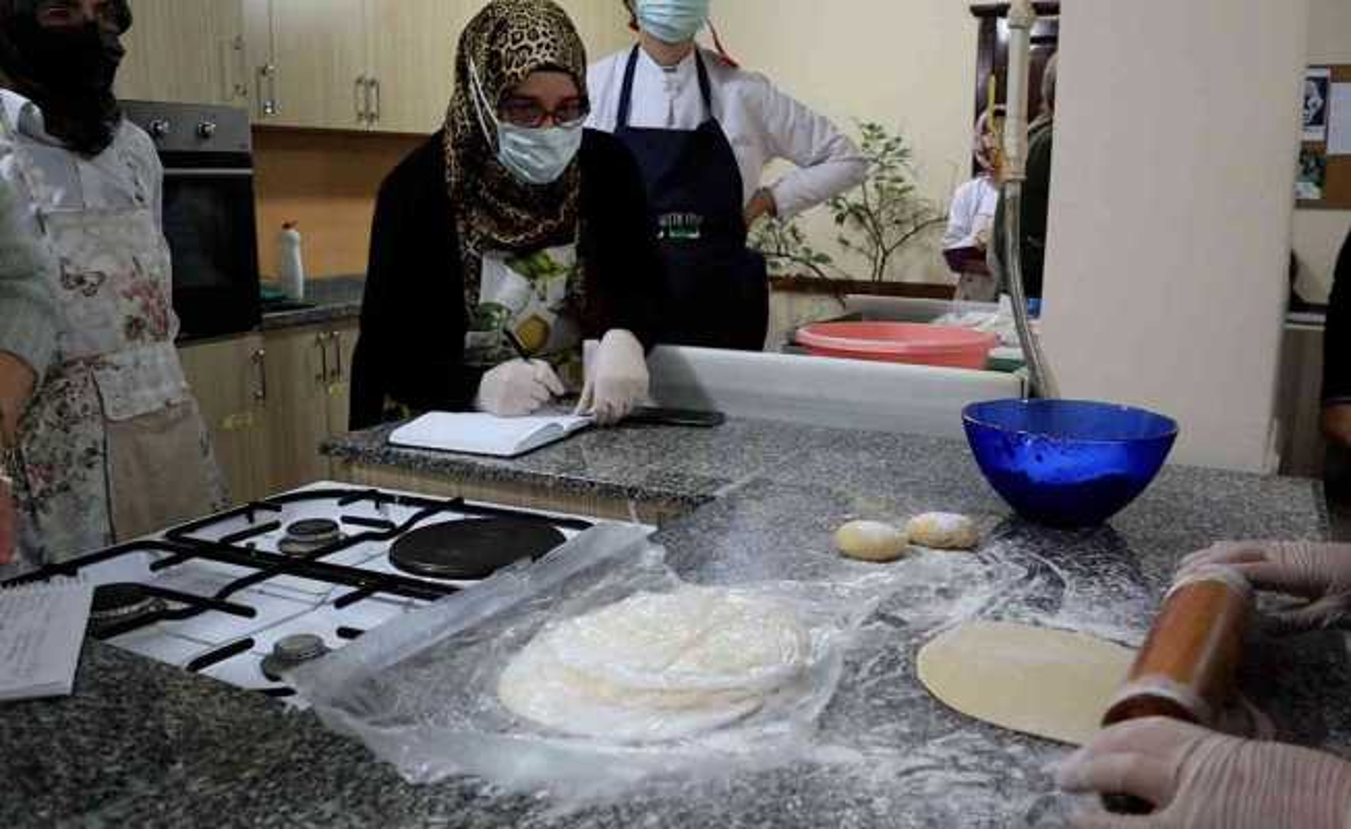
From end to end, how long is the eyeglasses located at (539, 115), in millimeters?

Probably 129 mm.

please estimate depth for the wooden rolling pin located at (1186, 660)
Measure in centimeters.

146.3 cm, roughly.

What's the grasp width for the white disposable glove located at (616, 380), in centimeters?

The white disposable glove located at (616, 380): about 8.8 cm.

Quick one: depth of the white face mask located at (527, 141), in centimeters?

Roughly 244.6 cm from the viewpoint.

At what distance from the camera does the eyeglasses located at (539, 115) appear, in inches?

It's 96.4 in away.

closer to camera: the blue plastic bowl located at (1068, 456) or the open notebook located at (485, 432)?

Looks like the blue plastic bowl.

